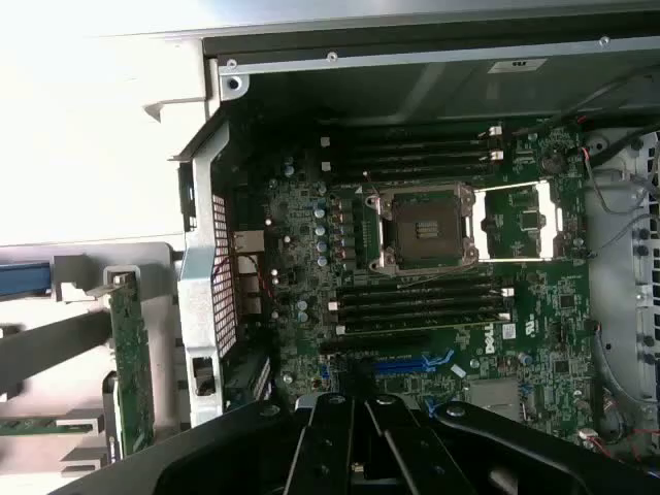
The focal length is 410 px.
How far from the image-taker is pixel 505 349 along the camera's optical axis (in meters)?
0.356

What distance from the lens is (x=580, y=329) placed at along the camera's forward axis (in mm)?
357

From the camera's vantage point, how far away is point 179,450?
8.7 cm

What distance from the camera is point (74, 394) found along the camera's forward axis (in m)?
0.365

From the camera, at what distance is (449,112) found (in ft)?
1.076

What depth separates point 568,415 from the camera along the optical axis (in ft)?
1.179

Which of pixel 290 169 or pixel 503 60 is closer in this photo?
pixel 503 60

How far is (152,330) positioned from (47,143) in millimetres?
195

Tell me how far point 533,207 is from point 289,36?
26.1 centimetres

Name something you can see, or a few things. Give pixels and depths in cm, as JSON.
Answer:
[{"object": "motherboard", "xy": [310, 310], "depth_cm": 35.2}, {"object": "gpu", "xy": [132, 361], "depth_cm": 31.3}]

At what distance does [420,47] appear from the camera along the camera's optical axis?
209 millimetres

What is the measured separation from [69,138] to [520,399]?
0.467 m

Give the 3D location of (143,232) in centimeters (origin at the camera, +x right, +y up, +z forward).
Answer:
(-16.8, 1.8, 36.8)

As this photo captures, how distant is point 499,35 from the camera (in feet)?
0.715

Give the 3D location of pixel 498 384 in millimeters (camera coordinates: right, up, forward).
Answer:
(148, -115, 352)

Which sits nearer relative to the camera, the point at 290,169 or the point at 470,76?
the point at 470,76

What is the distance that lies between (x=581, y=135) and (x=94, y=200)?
43.9cm

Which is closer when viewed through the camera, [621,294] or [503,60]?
[503,60]
